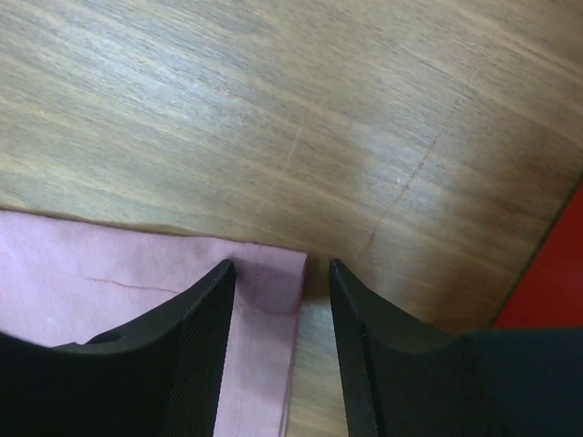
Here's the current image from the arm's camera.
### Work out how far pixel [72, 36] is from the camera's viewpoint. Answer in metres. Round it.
0.14

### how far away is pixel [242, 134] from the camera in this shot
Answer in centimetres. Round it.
14

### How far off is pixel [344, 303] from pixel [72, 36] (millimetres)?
137

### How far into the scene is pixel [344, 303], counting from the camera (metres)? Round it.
0.10

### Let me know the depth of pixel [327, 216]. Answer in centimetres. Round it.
15

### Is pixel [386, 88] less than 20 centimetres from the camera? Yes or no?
yes

